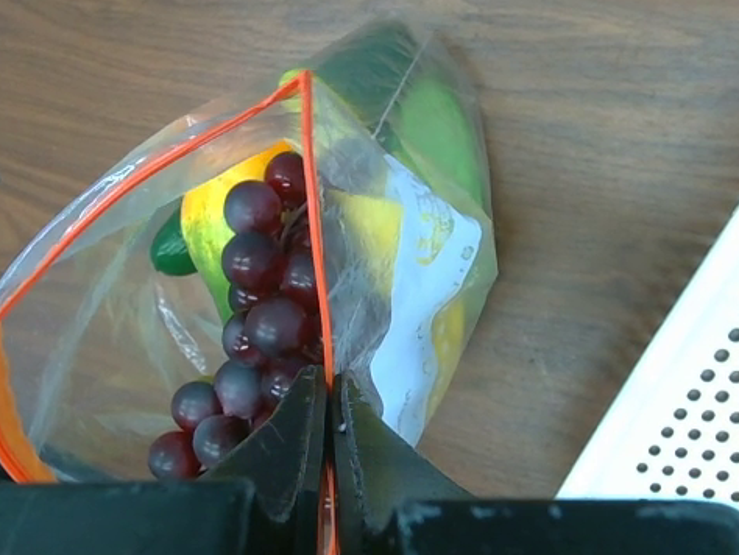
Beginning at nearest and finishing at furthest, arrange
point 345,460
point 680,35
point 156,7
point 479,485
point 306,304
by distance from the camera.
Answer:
point 345,460
point 306,304
point 680,35
point 479,485
point 156,7

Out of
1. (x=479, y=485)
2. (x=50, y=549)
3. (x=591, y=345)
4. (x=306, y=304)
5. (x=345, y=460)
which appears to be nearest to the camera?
(x=50, y=549)

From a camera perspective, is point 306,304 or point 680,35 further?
point 680,35

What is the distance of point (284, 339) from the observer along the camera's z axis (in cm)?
17.5

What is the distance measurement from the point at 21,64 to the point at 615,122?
1.388 feet

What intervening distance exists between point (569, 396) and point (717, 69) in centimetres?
17.6

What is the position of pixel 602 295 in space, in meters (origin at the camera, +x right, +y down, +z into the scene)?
(0.122, 0.010, 0.327)

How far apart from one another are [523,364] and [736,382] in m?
0.10

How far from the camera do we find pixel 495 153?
0.34 meters

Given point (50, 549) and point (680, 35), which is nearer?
point (50, 549)

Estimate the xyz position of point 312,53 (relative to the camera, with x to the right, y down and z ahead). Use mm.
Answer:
(-34, -133, 369)

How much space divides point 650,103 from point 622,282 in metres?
0.09

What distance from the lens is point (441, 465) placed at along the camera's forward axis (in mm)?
375

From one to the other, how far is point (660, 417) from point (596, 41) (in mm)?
191

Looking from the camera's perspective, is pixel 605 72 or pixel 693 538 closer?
pixel 693 538

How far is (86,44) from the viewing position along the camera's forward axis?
43.2 centimetres

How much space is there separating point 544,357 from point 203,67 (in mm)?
279

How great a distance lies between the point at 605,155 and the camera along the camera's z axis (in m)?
0.32

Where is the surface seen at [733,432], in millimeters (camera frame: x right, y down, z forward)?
(179, 77, 306)

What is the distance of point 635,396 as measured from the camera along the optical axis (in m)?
0.25

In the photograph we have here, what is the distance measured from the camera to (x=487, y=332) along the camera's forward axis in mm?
353

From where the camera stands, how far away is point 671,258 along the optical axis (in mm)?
313

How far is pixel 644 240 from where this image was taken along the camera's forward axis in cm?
31.7
